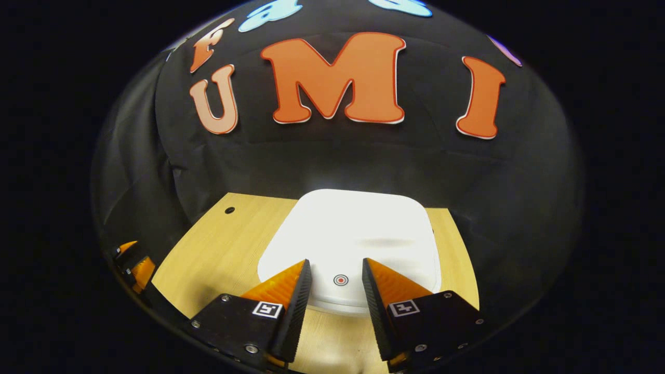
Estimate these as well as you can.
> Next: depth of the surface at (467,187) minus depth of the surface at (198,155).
About -12.3 cm.
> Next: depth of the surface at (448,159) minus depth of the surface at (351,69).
About 12.2 cm.
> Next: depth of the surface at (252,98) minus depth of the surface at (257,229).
About -20.3 cm.
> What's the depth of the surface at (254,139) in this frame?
About 46.1 cm.
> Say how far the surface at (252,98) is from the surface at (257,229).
About 49.7 cm.
